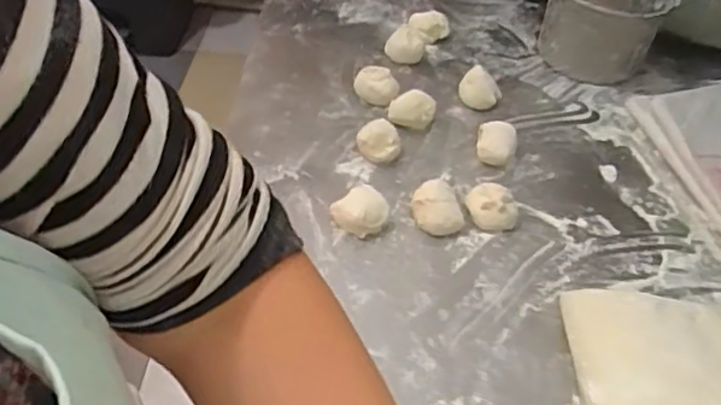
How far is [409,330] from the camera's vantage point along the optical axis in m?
0.596

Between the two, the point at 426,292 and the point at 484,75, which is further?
the point at 484,75

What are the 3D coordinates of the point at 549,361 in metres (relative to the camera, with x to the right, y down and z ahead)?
(0.161, 0.135, 0.587)

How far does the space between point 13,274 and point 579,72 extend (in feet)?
2.514

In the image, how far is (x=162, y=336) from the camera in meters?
0.297

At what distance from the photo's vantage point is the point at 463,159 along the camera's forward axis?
75.6cm

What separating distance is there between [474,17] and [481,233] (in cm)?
40.0

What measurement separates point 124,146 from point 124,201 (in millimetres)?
20

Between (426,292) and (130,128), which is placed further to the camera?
(426,292)

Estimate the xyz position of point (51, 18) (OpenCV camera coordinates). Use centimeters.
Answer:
(-9.9, -5.9, 22.0)

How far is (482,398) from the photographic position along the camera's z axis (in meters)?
0.556

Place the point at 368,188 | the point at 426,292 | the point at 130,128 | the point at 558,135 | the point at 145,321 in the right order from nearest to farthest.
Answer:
the point at 130,128 → the point at 145,321 → the point at 426,292 → the point at 368,188 → the point at 558,135

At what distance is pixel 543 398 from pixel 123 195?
42.5cm

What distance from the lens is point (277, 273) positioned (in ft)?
0.972

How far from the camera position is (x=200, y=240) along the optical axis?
0.269 meters

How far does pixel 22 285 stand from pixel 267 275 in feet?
0.327

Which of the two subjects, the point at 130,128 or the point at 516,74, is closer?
the point at 130,128

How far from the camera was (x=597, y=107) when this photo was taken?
828 millimetres

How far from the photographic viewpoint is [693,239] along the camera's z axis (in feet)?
2.267

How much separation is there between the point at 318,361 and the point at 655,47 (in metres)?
0.779

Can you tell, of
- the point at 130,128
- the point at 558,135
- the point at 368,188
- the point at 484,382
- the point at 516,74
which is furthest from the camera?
the point at 516,74

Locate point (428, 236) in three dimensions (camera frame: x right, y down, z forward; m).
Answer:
(0.066, 0.034, 0.672)

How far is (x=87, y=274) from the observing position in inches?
10.58
